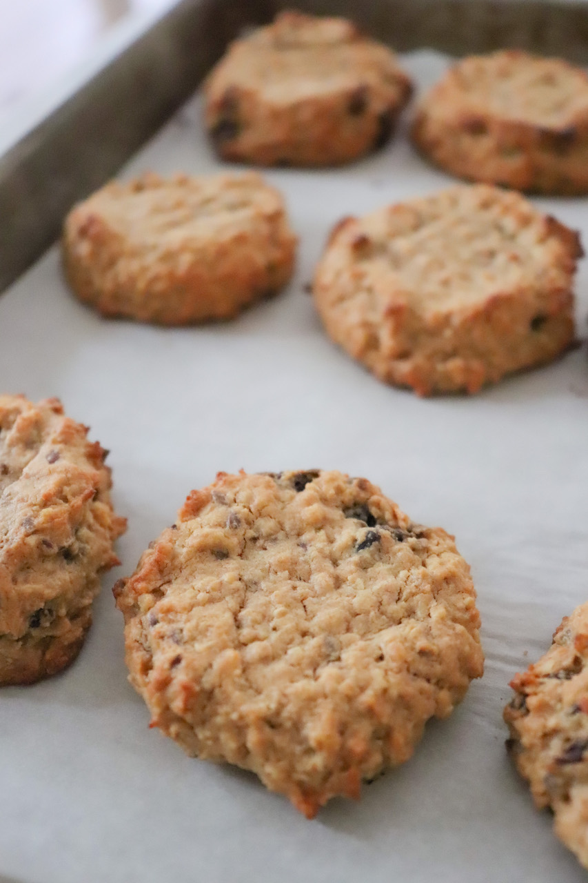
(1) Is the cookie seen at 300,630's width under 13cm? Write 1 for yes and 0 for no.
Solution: 1
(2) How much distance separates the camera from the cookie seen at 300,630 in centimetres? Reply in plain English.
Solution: It's 25.7cm away.
